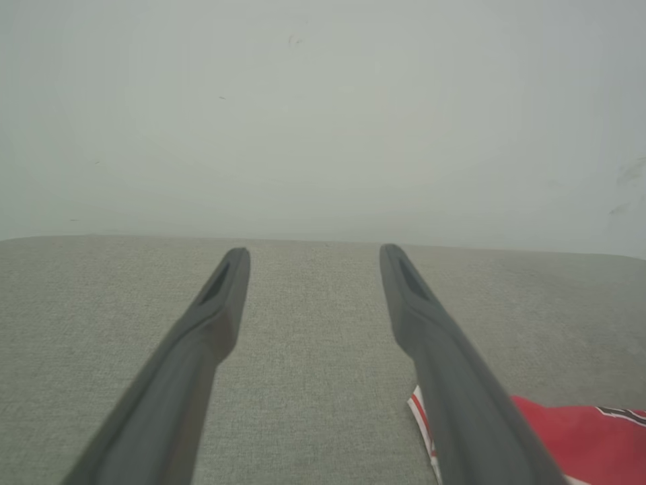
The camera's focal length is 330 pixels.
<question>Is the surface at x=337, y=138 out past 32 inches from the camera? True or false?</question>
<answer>False</answer>
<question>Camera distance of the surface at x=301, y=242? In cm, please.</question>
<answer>47.8</answer>
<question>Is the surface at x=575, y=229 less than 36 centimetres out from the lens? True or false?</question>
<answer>False</answer>
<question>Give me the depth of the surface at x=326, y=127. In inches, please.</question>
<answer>21.8</answer>
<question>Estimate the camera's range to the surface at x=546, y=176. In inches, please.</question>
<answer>25.6</answer>
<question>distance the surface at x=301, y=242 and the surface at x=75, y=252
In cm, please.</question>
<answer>28.4</answer>
